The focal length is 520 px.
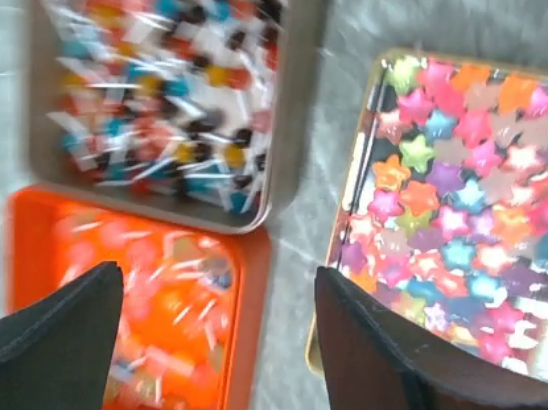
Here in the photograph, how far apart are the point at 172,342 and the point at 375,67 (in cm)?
24.8

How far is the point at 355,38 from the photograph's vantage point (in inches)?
12.51

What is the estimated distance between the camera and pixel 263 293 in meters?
0.364

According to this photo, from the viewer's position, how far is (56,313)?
9.9cm

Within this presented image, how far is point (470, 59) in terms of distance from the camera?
0.964 ft

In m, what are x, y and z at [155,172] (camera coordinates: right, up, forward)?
(-0.086, 0.024, 0.368)

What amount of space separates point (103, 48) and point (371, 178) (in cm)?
21.0

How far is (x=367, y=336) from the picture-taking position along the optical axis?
0.094 meters

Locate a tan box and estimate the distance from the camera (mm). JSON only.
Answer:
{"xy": [155, 54], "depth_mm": 356}

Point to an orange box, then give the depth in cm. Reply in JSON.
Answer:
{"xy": [149, 332], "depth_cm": 40.1}

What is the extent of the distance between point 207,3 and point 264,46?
49 mm

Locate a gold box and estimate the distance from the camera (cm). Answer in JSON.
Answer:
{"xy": [478, 214], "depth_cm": 31.0}

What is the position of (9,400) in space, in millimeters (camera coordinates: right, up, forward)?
(-40, -30, 75)

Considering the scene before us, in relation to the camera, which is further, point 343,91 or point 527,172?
point 343,91

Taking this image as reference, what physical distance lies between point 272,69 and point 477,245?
0.165m

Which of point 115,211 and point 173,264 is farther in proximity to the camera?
point 173,264

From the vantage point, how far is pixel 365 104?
0.317 meters

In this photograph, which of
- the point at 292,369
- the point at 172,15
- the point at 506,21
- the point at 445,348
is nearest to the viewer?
the point at 445,348

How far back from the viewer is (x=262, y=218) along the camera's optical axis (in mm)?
302

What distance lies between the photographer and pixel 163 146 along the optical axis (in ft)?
1.198
